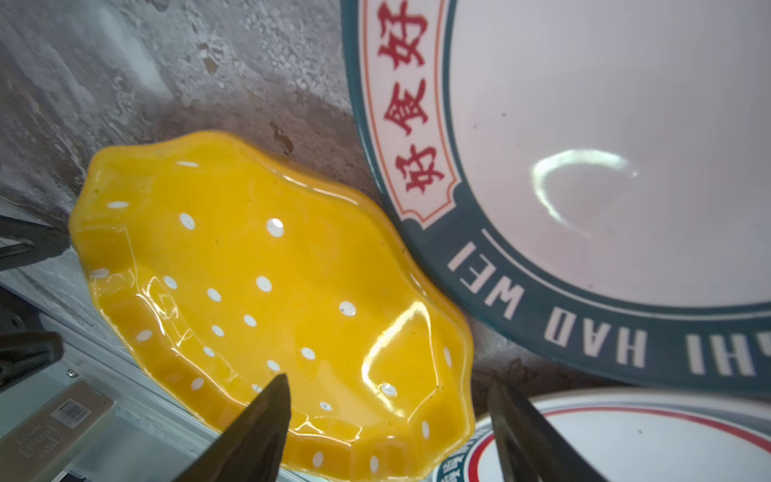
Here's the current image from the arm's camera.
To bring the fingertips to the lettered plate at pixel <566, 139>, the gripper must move 48mm right, 77mm up and 15mm forward.
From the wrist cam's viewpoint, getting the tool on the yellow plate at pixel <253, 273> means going up.
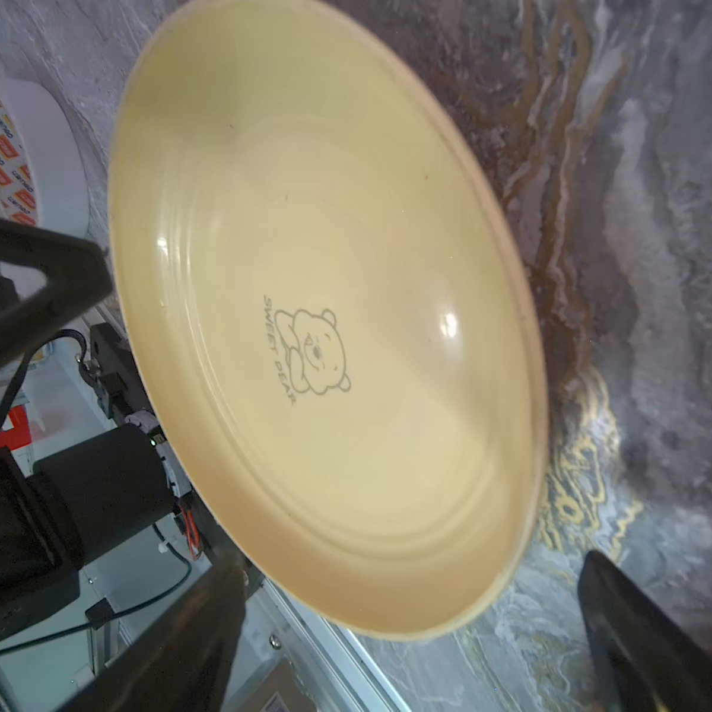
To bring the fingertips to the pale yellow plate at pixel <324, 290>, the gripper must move 31mm left, 40mm up and 77mm forward.
